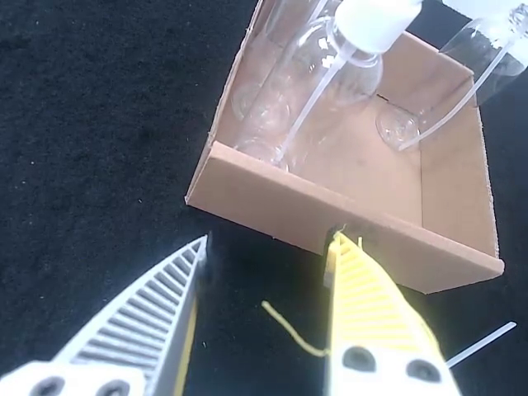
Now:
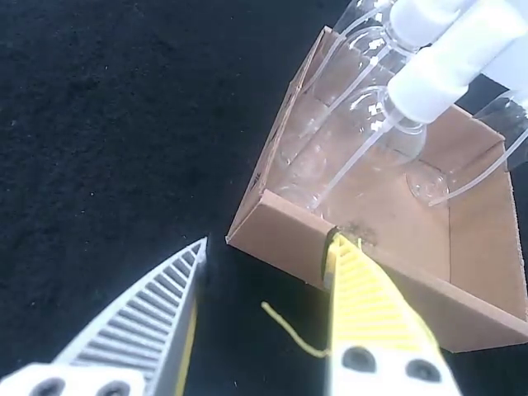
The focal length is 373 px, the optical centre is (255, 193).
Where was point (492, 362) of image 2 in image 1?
[466, 299]
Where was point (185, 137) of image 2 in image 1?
[133, 94]
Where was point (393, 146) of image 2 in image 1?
[348, 83]
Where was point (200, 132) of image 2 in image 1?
[150, 88]
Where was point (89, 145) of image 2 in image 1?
[24, 110]
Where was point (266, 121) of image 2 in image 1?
[223, 72]
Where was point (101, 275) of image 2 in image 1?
[50, 248]
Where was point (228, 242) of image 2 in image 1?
[187, 202]
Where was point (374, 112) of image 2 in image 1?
[324, 46]
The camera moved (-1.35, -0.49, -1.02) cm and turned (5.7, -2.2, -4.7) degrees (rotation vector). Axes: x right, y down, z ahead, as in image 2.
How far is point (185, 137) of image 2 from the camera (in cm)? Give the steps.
In image 1: (133, 94)
Lens distortion: small
Corrected for the turn = (133, 94) rotated by (-5.7, 2.2, 4.7) degrees = (158, 125)
Shift in x = 158 - 185 = -27 px
Pixels from centre = 158 - 255 = -97 px
Depth = (focal length · move right - pixels from centre · move ahead) / shift = (373 · (-1.35) - (-97) · (-1.02)) / (-27) = (-503.55 - 98.94) / (-27) = -602.49 / (-27) = 22.3 cm
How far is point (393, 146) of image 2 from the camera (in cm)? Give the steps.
In image 1: (348, 83)
Lens distortion: small
Corrected for the turn = (348, 83) rotated by (-5.7, 2.2, 4.7) degrees = (368, 130)
Shift in x = 368 - 393 = -25 px
Pixels from centre = 368 - 255 = 113 px
Depth = (focal length · move right - pixels from centre · move ahead) / shift = (373 · (-1.35) - 113 · (-1.02)) / (-25) = (-503.55 - (-115.26)) / (-25) = -388.29 / (-25) = 15.5 cm
